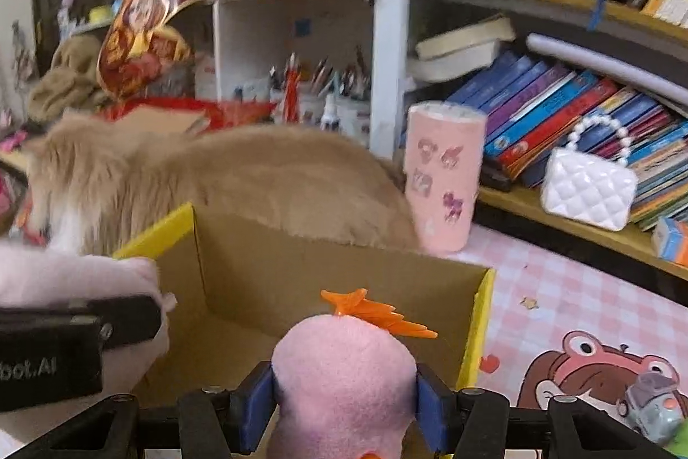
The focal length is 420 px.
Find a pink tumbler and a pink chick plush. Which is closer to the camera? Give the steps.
Pink tumbler: at (445, 136), depth ≈ 40.9 cm
Pink chick plush: at (345, 376), depth ≈ 11.4 cm
Compare the depths: 11.4 < 40.9
Closer: pink chick plush
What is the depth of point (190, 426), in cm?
7.8
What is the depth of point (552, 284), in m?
0.441
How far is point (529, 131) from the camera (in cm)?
52.7
